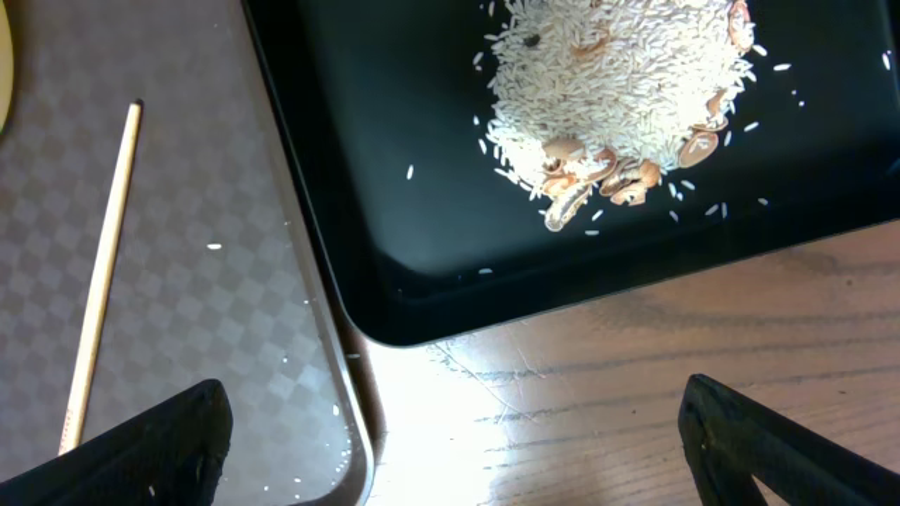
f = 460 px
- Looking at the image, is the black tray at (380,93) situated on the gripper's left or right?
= left
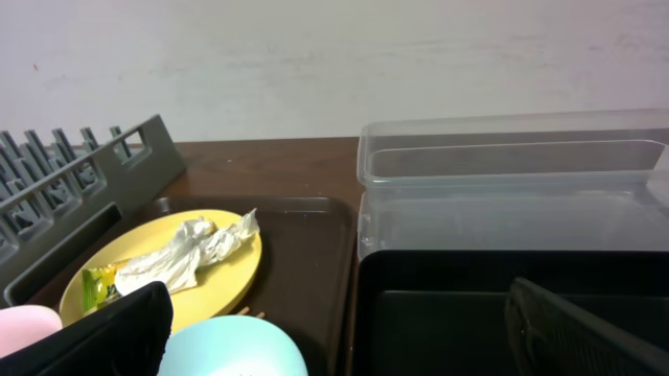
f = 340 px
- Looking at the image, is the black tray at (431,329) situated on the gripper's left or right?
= right
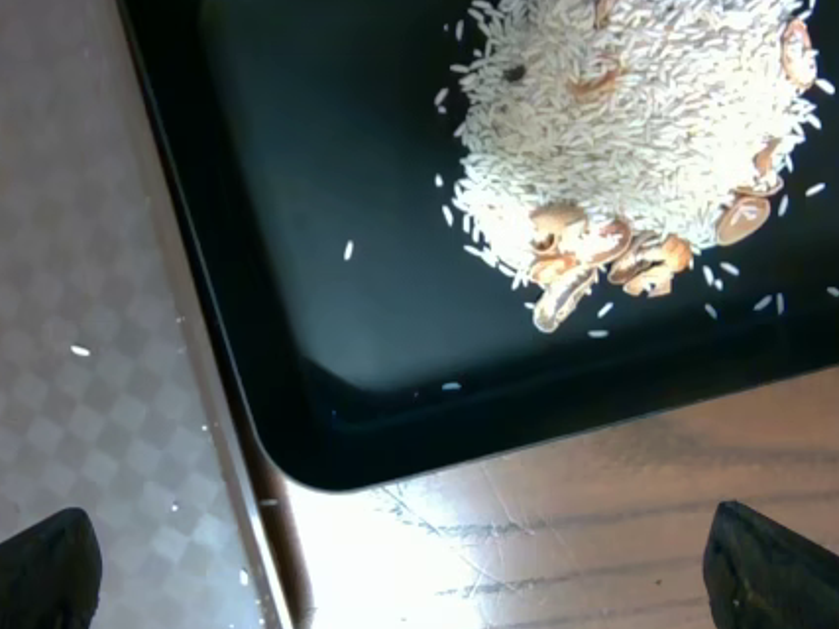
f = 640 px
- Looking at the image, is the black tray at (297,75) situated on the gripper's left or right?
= left
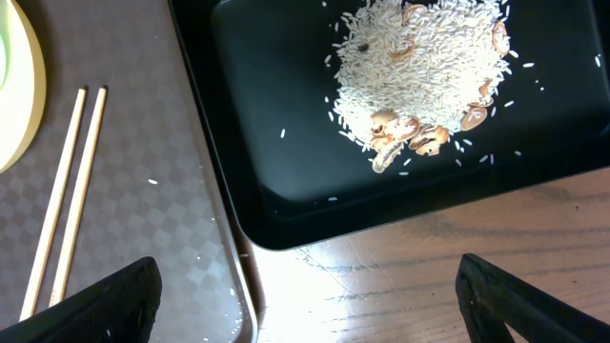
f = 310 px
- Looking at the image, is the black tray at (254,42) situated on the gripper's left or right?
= left
